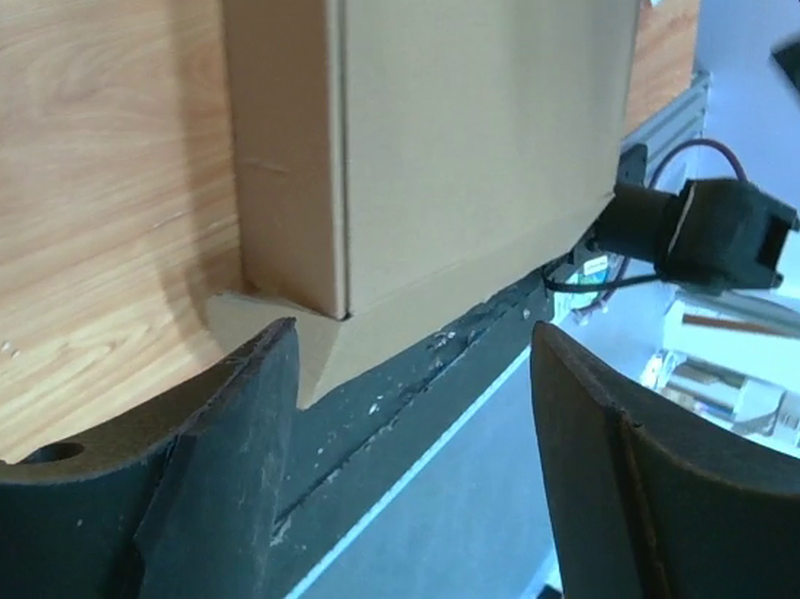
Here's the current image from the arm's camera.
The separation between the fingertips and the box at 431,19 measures 14 cm.
